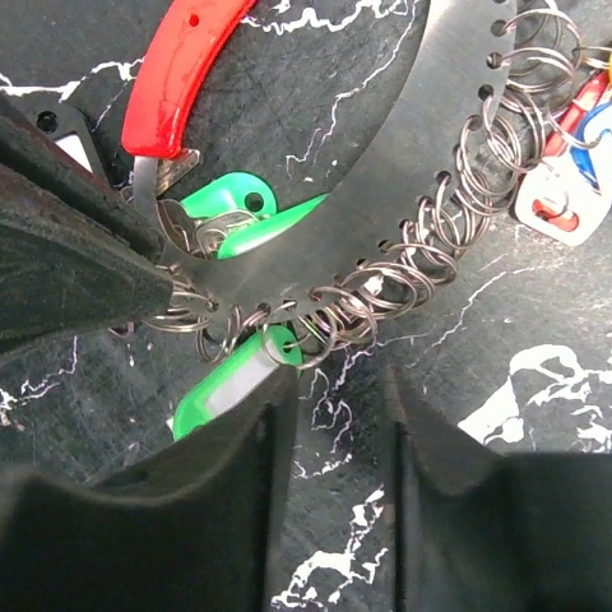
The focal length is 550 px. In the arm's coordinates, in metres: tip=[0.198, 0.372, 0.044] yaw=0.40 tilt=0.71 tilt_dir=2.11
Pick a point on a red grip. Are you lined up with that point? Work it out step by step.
Red grip: pixel (189, 45)
Where the gripper would land if lowered vertically: (348, 353)
Error right in the image ≈ -0.042 m
Error up in the image ≈ 0.091 m
Image right, in the arm's axes = (cos(yaw), sin(yaw)) = (cos(0.40), sin(0.40)) = (0.921, 0.389)
Image up, in the arm's axes = (-sin(yaw), cos(yaw)) = (-0.389, 0.921)
Move = error right × image right + error up × image up = -0.042 × (0.921, 0.389) + 0.091 × (-0.389, 0.921) = (-0.074, 0.067) m
New position = tip + move = (0.198, 0.372) + (-0.074, 0.067) = (0.124, 0.439) m
Distance to move = √((-0.074)² + 0.067²) = 0.100 m
Lined up (within 0.02 m)? 0.100 ≥ 0.02, so no
